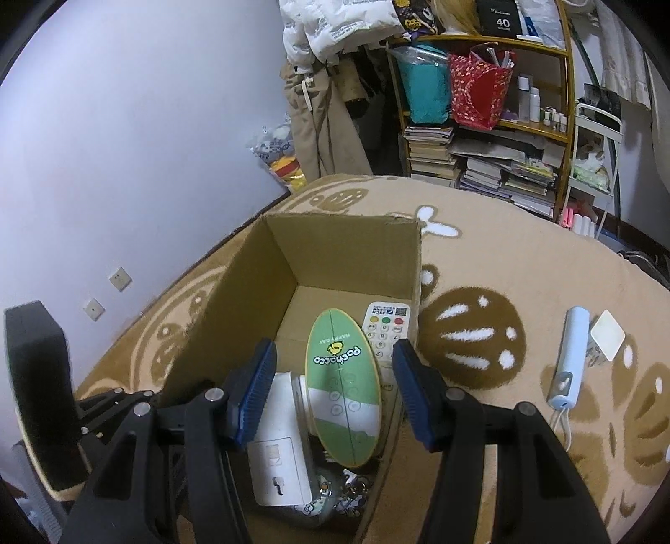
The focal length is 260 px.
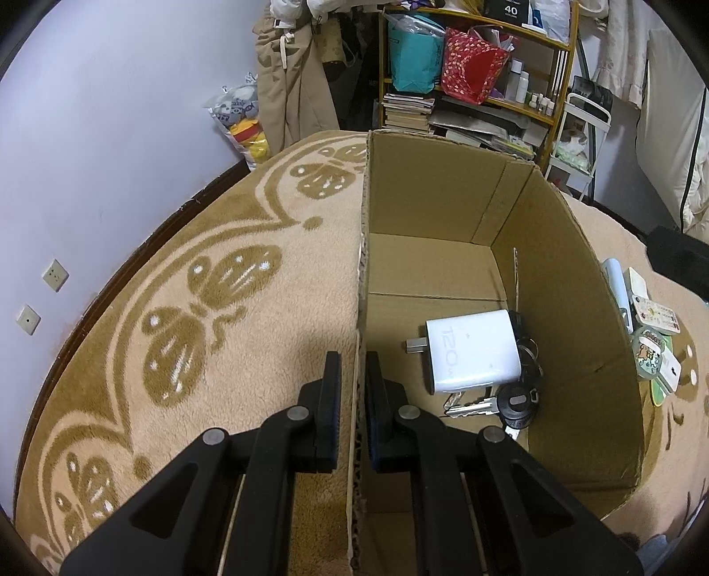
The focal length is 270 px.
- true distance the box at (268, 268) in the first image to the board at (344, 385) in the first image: 12.9 centimetres.
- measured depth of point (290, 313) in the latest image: 23.1 centimetres.
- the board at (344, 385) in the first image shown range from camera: 17.7 centimetres.
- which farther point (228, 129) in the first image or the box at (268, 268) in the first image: Point (228, 129) in the first image.
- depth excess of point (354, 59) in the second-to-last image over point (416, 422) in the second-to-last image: 69.2 centimetres.
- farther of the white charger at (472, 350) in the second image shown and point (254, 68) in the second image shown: Point (254, 68) in the second image shown.
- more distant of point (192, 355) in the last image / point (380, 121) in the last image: Point (380, 121) in the last image.
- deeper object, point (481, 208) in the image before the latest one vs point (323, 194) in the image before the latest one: Point (323, 194) in the image before the latest one.
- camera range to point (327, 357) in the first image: 20.0 centimetres.
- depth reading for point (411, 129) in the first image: 85.4 centimetres.
